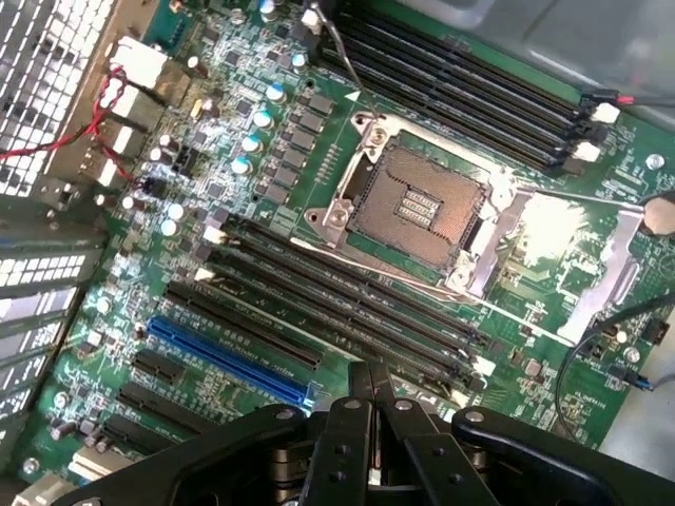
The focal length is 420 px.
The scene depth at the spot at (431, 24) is 21 centimeters.
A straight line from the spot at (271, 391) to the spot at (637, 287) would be 20 centimeters long.
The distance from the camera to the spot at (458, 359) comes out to 21 centimeters.
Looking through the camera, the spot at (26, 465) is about 23 centimeters away.
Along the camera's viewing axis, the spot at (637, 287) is 21 centimeters out.
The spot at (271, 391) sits 22 centimeters from the camera.
